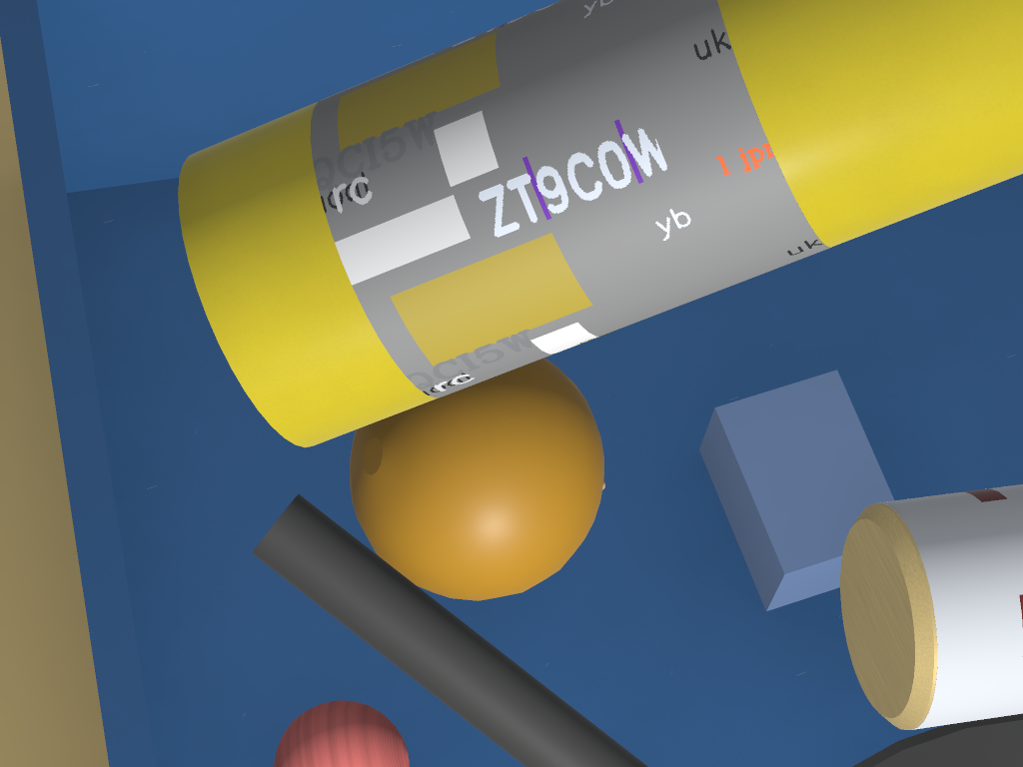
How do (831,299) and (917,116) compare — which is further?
(831,299)

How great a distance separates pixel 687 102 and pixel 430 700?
9.34 inches

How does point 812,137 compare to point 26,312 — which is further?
point 26,312

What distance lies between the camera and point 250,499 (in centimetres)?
90.7

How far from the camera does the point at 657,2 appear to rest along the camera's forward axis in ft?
2.44

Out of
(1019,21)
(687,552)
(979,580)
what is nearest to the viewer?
(1019,21)

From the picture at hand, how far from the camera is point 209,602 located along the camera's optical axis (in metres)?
0.89

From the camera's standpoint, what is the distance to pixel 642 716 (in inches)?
35.00

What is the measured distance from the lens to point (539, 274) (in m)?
0.75

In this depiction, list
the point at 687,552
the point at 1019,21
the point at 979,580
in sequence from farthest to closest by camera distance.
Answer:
1. the point at 687,552
2. the point at 979,580
3. the point at 1019,21

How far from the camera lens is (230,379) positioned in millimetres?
923

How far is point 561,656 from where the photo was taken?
89.5cm

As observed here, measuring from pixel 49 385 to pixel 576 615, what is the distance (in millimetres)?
182

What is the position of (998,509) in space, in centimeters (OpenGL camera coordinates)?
(13.9, -3.6, -82.9)

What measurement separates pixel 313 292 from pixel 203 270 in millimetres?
31

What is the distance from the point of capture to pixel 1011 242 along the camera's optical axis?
0.97 metres

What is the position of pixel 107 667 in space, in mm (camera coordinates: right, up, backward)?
(-99, -69, -708)

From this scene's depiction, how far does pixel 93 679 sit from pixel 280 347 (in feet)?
0.55

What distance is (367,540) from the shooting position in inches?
35.61

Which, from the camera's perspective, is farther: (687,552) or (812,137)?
(687,552)

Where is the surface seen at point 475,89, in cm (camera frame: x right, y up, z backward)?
(-0.9, 7.6, -75.4)

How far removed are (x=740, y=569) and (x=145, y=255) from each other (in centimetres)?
21.7

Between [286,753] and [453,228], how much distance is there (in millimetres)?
182
